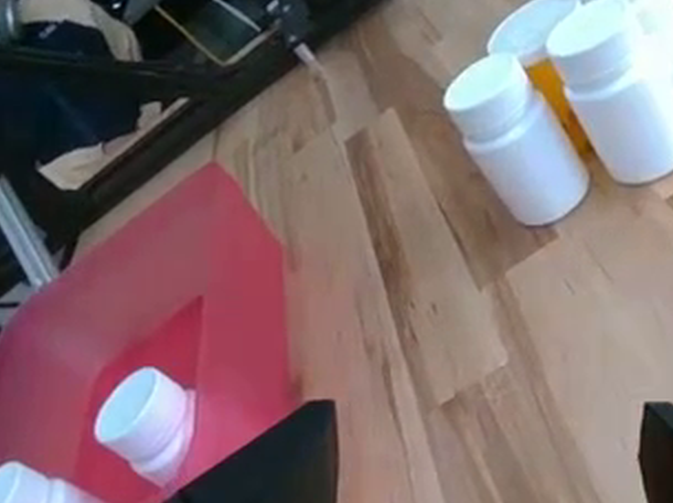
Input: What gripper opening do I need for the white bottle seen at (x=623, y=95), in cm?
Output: 3.7 cm.
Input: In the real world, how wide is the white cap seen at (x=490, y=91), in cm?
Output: 3.5 cm.
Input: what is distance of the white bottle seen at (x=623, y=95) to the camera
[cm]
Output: 28.4 cm.
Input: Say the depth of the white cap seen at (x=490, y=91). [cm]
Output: 29.2 cm.
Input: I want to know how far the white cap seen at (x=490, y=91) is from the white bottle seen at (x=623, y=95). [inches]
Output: 2.1 in.
